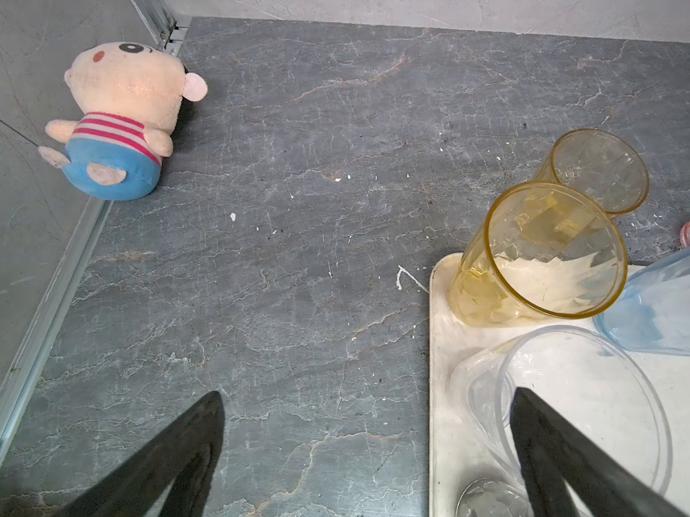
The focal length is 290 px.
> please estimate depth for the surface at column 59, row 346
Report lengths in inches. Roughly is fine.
13
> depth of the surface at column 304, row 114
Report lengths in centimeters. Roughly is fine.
39
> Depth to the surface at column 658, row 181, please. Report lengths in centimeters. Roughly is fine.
32
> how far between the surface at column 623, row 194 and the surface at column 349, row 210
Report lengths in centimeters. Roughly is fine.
26
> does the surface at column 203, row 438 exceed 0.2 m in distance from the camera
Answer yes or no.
no
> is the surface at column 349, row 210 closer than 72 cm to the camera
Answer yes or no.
yes
